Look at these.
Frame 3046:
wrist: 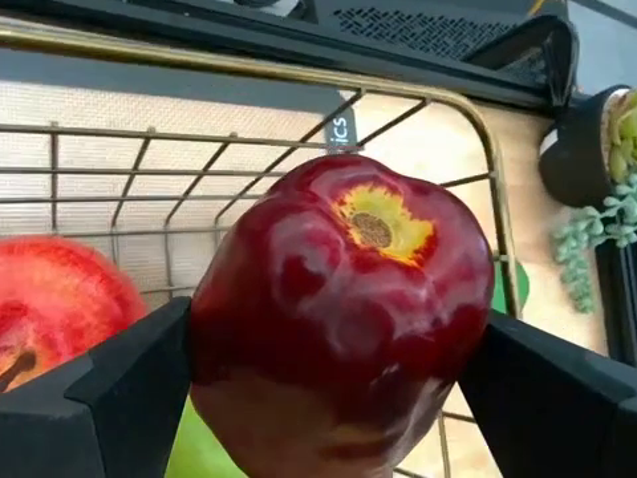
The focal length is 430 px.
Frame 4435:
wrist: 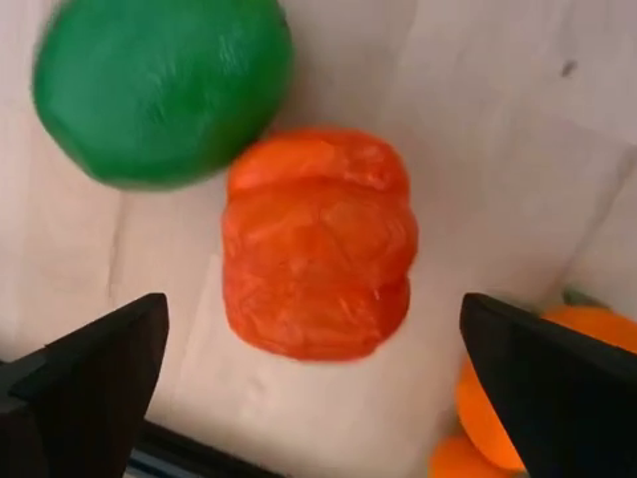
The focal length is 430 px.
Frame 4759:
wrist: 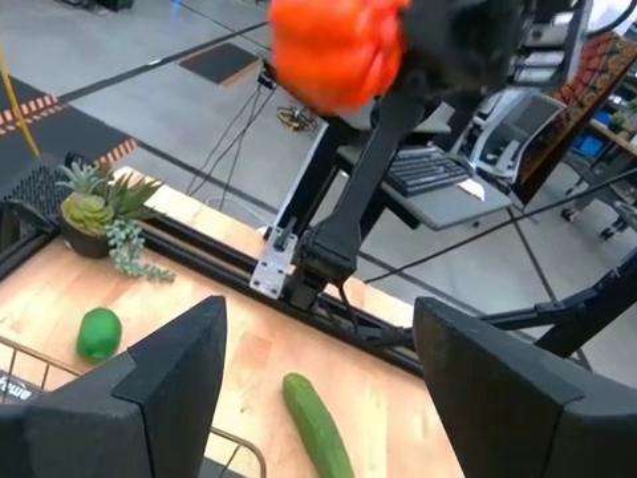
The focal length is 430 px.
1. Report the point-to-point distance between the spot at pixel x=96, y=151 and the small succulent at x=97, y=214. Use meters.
~1.895 metres
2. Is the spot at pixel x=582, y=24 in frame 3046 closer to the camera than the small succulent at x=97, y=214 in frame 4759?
no
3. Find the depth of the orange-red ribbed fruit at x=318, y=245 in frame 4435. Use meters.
~0.113 metres
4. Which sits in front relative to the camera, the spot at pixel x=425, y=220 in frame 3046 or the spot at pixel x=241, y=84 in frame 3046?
the spot at pixel x=425, y=220 in frame 3046
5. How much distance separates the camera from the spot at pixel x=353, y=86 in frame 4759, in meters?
~0.211 metres
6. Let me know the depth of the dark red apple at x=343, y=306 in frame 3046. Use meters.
~0.071 metres
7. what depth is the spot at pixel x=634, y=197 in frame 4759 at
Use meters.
~4.976 metres
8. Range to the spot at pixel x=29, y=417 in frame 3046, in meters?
~0.044 metres
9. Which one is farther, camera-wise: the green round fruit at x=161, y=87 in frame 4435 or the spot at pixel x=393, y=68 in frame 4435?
the spot at pixel x=393, y=68 in frame 4435
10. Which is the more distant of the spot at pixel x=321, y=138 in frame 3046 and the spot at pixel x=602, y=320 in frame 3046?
the spot at pixel x=602, y=320 in frame 3046
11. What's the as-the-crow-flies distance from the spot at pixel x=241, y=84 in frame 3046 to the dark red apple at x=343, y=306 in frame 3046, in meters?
~0.200 metres
